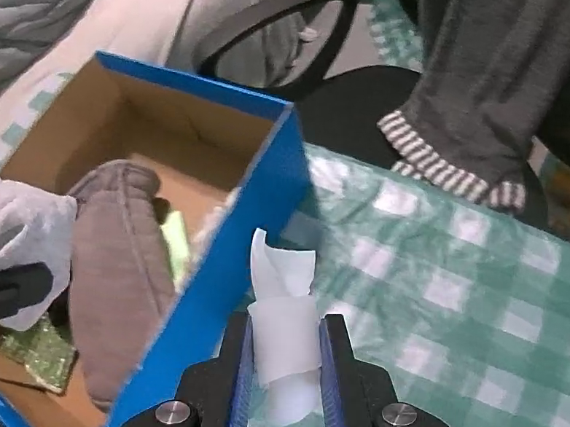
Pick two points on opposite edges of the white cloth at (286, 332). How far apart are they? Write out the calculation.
Physical span ≈ 5.2 cm
Edges: (278, 248), (295, 422)
Span in the image = √((295 - 278)² + (422 - 248)²) = 175 px
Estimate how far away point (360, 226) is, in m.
0.385
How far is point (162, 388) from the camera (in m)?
0.285
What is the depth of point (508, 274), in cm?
34.2
